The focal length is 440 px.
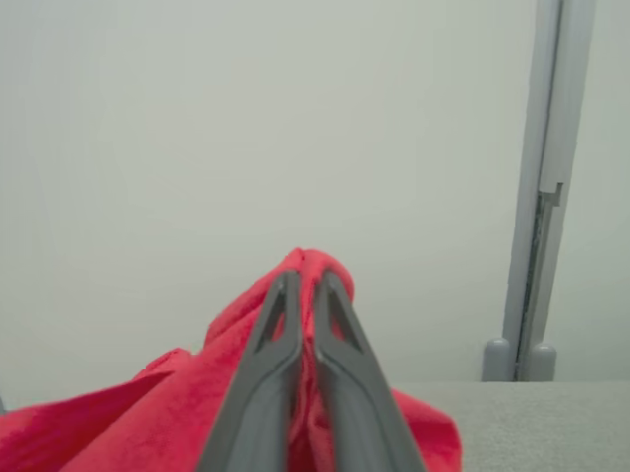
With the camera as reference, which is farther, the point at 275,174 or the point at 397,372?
the point at 397,372

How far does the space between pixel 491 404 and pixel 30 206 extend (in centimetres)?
73.3

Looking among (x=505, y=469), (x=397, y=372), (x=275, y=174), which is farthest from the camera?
(x=397, y=372)

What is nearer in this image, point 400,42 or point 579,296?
point 400,42

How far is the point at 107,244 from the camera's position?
724mm

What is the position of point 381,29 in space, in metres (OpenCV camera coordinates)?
(0.090, -0.279, 0.599)

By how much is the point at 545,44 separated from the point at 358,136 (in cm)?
27.4

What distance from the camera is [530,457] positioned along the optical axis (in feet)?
1.044

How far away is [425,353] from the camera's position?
74.4cm

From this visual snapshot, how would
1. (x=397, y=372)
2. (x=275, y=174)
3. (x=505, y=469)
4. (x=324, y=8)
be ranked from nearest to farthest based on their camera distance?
(x=505, y=469), (x=324, y=8), (x=275, y=174), (x=397, y=372)

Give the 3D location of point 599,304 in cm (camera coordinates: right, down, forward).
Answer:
(44.6, 10.8, 67.3)

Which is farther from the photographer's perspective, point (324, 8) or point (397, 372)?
point (397, 372)

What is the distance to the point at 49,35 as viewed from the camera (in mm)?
628

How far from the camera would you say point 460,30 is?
59.1 cm

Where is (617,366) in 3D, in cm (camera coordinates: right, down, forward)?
(50.0, 21.7, 70.2)

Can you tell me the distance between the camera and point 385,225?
68.0cm

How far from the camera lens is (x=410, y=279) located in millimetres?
704

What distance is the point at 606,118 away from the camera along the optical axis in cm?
59.2

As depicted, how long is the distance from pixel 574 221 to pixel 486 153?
0.166 metres

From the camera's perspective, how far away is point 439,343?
73.5 cm

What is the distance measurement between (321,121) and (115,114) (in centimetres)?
30.9

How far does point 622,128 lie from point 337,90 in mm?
395

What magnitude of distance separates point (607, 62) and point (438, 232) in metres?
0.313
